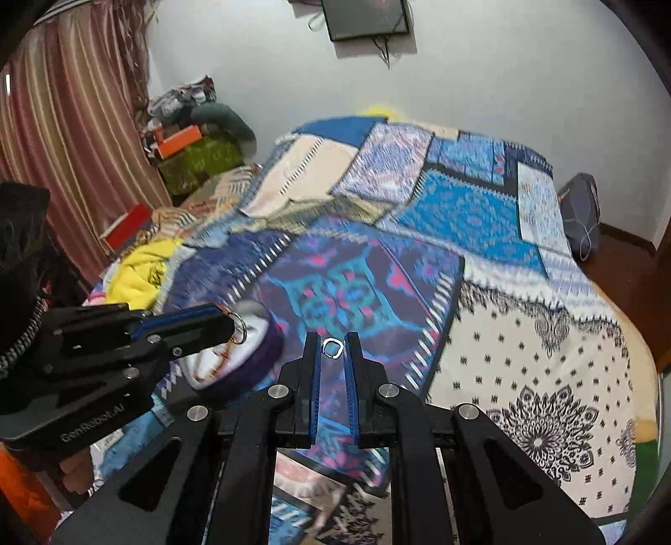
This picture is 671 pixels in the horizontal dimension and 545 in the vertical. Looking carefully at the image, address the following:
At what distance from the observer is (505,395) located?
16.0 centimetres

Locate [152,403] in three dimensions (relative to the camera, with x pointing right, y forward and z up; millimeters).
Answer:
(-74, 82, -53)

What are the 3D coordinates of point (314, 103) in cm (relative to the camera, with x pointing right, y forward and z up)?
(-7.0, 124.4, 99.9)

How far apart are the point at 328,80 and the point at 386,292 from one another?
139.1 centimetres

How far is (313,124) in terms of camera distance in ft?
2.173

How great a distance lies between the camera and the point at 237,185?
3.245 feet

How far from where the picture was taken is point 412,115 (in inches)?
43.31

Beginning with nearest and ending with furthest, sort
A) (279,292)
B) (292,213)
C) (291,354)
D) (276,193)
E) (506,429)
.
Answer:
(506,429) → (291,354) → (279,292) → (292,213) → (276,193)

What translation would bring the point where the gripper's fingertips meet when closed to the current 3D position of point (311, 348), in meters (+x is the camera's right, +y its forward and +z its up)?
(-0.007, -0.025, 0.007)

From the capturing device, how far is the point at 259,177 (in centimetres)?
58.7

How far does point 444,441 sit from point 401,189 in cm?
51.2

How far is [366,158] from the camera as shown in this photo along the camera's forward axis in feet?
1.902

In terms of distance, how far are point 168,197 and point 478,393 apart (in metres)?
2.016

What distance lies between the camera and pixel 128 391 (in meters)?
0.070

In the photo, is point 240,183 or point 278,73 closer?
point 240,183

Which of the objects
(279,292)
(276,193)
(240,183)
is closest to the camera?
(279,292)

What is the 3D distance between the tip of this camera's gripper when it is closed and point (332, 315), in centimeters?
10.9

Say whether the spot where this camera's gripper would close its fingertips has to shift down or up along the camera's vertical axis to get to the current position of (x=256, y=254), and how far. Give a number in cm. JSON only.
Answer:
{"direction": "up", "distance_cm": 6.6}

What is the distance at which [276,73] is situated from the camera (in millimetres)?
1150

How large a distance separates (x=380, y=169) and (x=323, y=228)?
307 millimetres

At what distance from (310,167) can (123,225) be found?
100.6 centimetres

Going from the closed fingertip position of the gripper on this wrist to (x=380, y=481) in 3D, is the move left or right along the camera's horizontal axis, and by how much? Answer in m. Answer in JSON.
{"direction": "right", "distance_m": 0.037}

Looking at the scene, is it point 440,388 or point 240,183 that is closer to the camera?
point 440,388

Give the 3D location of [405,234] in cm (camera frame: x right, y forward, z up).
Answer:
(10.0, 31.8, 5.5)

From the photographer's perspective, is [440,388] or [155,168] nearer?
[440,388]

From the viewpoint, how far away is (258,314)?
0.733 ft

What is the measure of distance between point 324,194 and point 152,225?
2.759ft
